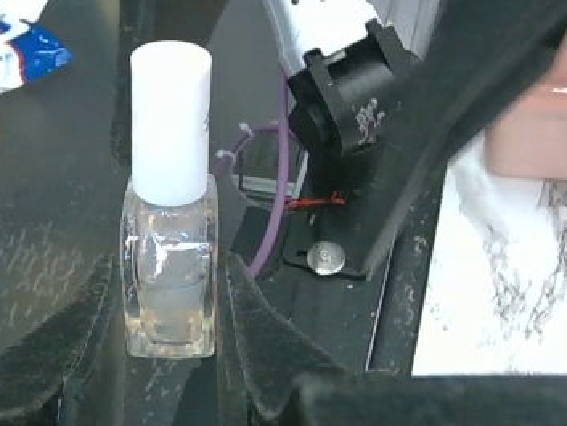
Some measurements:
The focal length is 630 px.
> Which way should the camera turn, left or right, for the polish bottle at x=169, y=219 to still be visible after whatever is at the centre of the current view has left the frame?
left
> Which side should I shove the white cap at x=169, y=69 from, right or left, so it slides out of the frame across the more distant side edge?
left
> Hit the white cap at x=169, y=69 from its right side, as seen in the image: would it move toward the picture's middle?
no
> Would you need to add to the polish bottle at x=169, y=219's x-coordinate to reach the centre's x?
yes
